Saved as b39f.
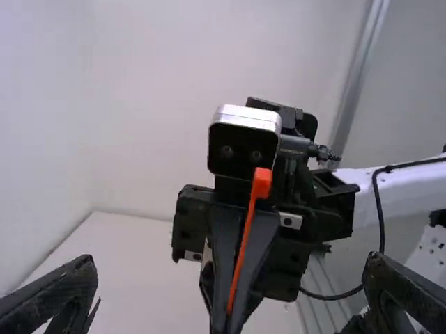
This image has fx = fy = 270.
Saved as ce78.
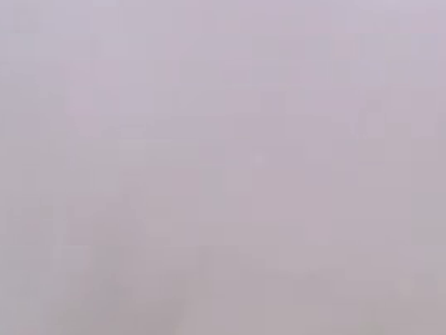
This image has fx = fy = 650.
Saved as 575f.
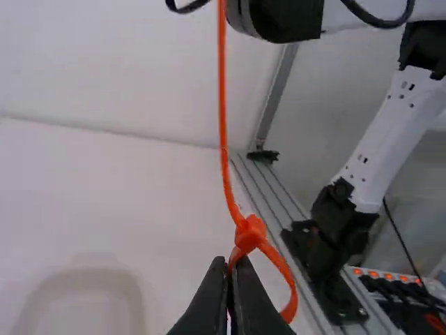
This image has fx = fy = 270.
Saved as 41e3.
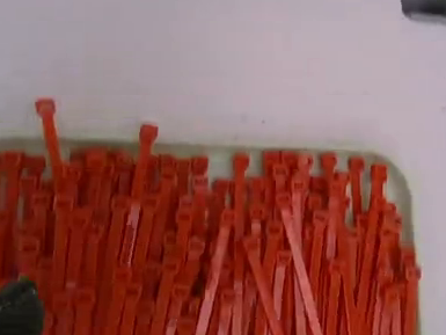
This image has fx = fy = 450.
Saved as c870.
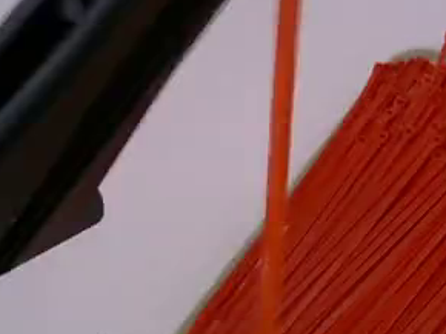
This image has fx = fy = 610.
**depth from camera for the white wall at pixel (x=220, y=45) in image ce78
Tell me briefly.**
Around 524 millimetres.

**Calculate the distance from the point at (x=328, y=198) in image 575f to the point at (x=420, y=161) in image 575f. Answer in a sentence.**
I'd say 1021 millimetres.

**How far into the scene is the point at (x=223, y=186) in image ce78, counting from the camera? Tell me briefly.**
Looks like 616 millimetres.

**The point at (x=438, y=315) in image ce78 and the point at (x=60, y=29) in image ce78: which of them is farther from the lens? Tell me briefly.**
the point at (x=438, y=315) in image ce78

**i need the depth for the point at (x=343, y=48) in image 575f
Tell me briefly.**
854 millimetres or so.

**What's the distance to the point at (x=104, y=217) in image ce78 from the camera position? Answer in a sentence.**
The camera is 557 millimetres from the point at (x=104, y=217) in image ce78.

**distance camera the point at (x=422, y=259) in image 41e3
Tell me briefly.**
Depth: 289 millimetres.

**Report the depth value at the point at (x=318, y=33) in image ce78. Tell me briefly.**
Somewhere near 576 millimetres.

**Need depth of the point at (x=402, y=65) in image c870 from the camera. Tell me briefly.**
Maybe 513 millimetres.

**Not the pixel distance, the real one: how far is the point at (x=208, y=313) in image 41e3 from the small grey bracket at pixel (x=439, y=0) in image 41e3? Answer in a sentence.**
The distance is about 305 millimetres.

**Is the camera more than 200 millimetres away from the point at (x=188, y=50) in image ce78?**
Yes

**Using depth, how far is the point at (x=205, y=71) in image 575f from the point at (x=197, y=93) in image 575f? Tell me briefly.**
Straight line: 68 millimetres.

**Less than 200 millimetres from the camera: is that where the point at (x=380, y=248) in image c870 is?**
No

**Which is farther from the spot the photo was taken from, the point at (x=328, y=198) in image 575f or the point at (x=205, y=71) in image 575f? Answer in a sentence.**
That would be the point at (x=205, y=71) in image 575f.

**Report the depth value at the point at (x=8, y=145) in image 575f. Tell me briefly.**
618 millimetres from the camera.

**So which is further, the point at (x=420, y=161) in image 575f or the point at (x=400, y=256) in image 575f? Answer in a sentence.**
The point at (x=400, y=256) in image 575f lies farther out.

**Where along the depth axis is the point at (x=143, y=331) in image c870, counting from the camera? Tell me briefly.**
518 millimetres from the camera.

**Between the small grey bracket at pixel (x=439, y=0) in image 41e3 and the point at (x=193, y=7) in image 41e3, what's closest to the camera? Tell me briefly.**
Should be the point at (x=193, y=7) in image 41e3.

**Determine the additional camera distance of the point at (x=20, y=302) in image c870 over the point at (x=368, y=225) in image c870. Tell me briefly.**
Around 192 millimetres deeper.

